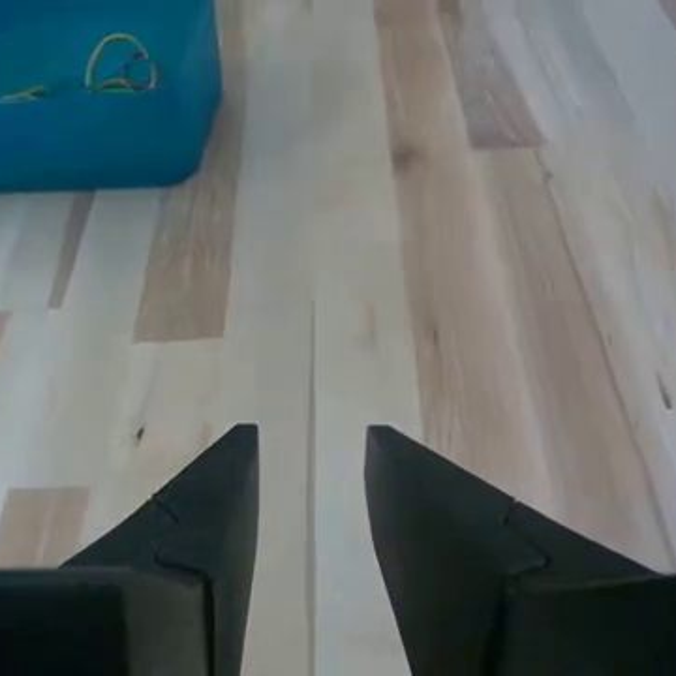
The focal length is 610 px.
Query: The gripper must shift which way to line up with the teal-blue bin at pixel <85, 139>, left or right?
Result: Left, that's it.
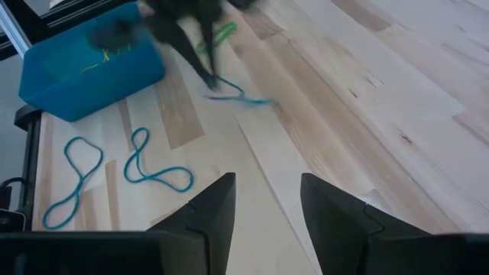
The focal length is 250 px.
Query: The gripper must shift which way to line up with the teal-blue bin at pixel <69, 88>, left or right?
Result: Left, that's it.
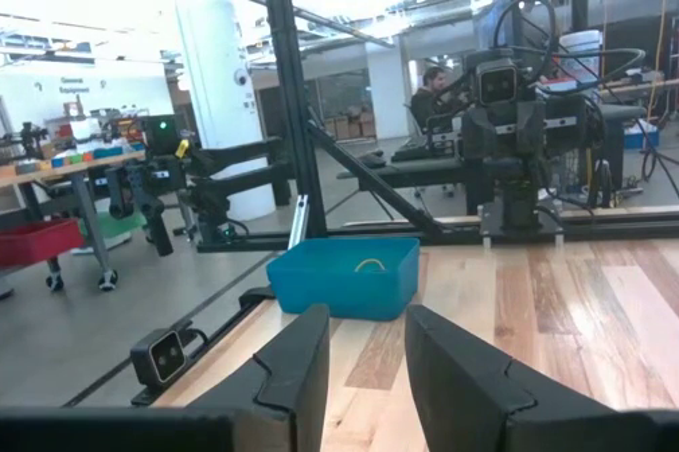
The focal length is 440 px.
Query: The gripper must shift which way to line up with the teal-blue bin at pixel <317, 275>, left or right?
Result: Left, that's it.
